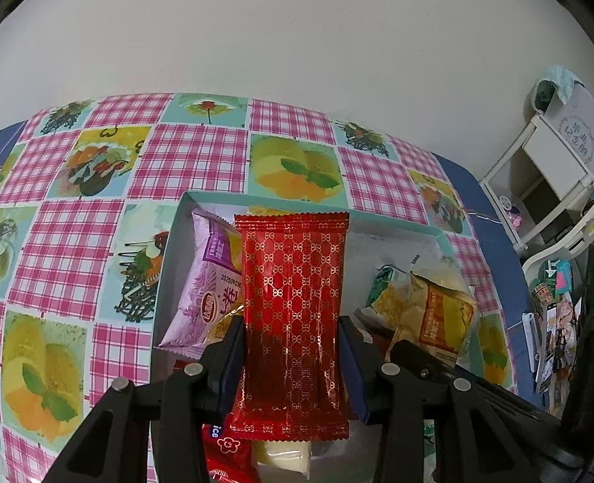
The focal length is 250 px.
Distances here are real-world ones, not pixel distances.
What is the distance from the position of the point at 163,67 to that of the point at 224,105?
122 millimetres

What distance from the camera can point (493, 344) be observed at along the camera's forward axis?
23.9 centimetres

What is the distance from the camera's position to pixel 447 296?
143 millimetres

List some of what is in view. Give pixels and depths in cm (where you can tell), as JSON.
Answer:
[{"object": "purple packet", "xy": [209, 288], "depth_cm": 14.2}, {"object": "pink checked tablecloth", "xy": [67, 244]}, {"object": "small red packet", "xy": [229, 455], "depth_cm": 9.2}, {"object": "white box", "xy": [168, 248], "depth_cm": 16.3}, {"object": "red foil packet", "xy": [294, 305], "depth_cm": 11.1}]

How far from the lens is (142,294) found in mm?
166

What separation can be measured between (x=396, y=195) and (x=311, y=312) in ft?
0.855

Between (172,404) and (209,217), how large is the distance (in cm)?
13.7

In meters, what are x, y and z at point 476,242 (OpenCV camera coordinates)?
(0.299, -0.003, 0.339)

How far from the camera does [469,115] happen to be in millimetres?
391

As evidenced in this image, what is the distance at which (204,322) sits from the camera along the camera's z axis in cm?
13.3

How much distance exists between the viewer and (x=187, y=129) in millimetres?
267

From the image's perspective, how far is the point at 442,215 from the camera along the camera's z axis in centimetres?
33.4

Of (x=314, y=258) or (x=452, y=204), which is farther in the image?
(x=452, y=204)

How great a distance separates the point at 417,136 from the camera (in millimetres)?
425

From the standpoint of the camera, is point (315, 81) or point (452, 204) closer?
point (315, 81)

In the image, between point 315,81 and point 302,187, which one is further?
point 315,81

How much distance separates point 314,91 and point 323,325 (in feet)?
1.186

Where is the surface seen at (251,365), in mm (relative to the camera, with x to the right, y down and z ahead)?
(-21, 56, 103)
